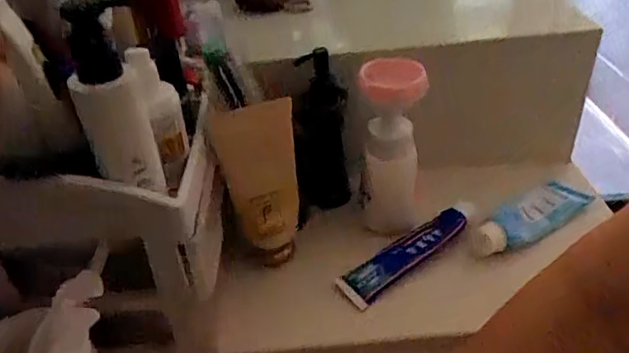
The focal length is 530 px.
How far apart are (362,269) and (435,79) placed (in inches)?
7.57

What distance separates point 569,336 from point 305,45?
3.242 feet

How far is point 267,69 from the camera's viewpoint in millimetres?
505

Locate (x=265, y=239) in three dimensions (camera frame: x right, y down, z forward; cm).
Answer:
(-4.8, 6.1, 51.6)

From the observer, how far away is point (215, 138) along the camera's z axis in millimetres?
457

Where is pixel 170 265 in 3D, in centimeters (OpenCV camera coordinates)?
(-11.1, 6.9, 41.1)

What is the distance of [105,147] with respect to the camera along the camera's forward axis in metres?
0.354

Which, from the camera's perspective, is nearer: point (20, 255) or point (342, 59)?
point (20, 255)

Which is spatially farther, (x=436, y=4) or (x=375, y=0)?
(x=436, y=4)

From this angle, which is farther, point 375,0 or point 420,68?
point 375,0

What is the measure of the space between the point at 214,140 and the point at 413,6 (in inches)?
34.61

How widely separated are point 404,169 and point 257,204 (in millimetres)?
158

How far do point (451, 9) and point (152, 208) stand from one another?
3.685 ft

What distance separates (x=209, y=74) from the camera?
17.10 inches

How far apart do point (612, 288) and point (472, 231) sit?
212mm

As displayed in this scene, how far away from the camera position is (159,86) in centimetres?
38.6

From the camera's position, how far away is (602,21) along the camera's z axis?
218.7 cm

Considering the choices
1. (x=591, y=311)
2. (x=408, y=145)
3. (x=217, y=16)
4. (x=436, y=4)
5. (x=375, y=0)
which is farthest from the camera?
(x=436, y=4)

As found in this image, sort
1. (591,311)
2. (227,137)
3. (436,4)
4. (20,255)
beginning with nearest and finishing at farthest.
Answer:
(591,311) < (20,255) < (227,137) < (436,4)

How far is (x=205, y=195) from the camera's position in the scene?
0.394 m

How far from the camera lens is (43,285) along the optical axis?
40.9 centimetres

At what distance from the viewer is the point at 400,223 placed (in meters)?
0.618

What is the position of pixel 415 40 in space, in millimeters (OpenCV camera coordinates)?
(249, -336, 1309)
